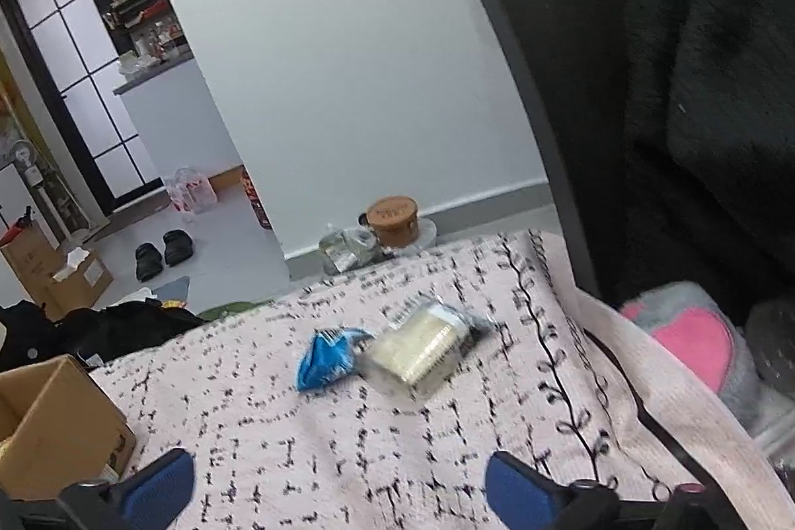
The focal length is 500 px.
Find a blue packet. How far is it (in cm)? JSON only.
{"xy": [329, 357], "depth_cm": 33.9}
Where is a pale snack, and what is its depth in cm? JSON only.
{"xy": [420, 349], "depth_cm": 32.2}
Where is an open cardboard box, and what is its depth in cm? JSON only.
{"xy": [60, 423], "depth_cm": 33.0}
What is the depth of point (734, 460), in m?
0.177
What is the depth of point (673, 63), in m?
0.184
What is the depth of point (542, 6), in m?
0.242
